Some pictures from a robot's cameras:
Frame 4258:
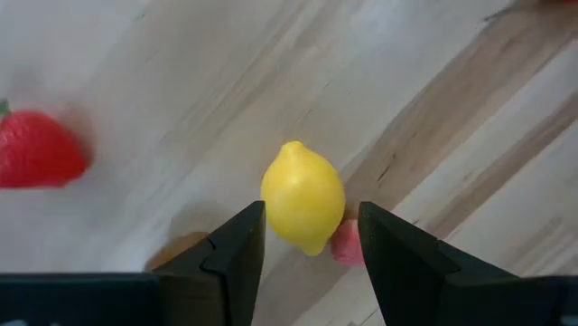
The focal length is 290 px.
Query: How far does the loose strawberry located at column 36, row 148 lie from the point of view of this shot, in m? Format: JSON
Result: {"estimate_m": 0.134}
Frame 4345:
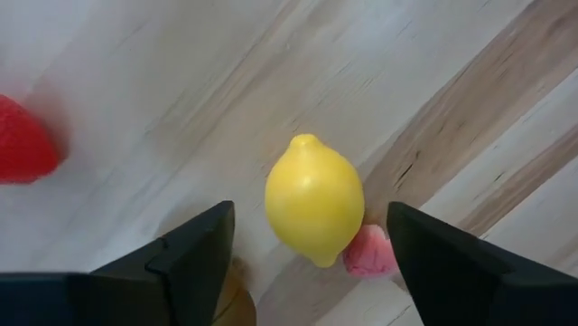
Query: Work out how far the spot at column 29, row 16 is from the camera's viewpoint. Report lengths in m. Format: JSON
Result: {"estimate_m": 0.117}
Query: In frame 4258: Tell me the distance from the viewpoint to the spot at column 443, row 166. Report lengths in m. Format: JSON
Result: {"estimate_m": 0.180}
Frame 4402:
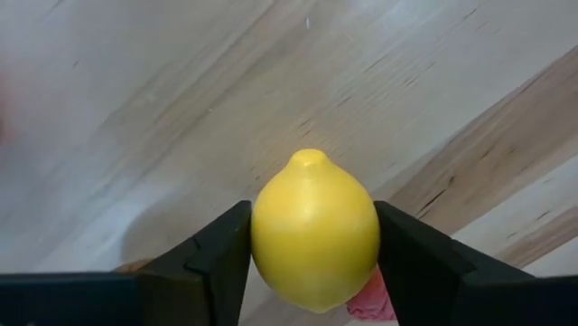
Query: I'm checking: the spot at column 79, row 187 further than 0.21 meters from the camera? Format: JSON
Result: {"estimate": false}
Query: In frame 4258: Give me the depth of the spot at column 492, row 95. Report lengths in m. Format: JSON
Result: {"estimate_m": 0.170}
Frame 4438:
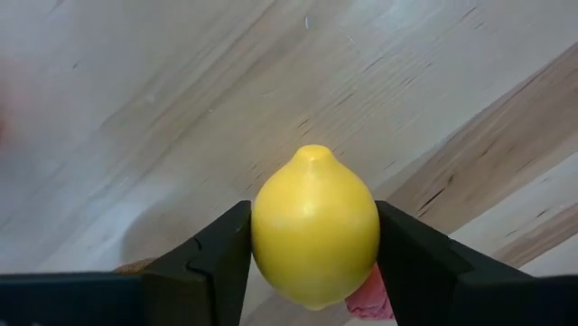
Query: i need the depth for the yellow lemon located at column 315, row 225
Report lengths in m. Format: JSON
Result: {"estimate_m": 0.084}
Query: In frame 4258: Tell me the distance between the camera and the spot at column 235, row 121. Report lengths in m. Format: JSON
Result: {"estimate_m": 0.160}
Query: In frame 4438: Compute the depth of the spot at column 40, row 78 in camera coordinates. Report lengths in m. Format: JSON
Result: {"estimate_m": 0.094}
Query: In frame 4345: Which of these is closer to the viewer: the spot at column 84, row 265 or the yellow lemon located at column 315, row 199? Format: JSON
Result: {"estimate": "yellow lemon located at column 315, row 199"}
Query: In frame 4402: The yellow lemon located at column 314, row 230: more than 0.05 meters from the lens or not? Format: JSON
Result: {"estimate": true}
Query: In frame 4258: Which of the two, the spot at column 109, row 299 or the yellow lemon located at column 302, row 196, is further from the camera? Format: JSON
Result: {"estimate": "yellow lemon located at column 302, row 196"}
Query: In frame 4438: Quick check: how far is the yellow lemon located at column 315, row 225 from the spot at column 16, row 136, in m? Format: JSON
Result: {"estimate_m": 0.107}
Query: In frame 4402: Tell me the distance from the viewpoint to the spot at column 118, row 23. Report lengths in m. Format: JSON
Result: {"estimate_m": 0.089}
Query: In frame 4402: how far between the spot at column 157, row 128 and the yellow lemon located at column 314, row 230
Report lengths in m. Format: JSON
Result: {"estimate_m": 0.065}
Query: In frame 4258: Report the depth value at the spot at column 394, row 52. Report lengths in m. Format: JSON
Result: {"estimate_m": 0.158}
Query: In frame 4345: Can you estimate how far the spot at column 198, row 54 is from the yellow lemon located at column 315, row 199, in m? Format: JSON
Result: {"estimate_m": 0.080}
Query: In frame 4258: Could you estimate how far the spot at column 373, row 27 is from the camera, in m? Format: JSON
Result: {"estimate_m": 0.153}
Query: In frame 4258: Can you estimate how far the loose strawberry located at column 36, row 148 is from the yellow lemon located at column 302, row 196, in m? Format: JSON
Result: {"estimate_m": 0.125}
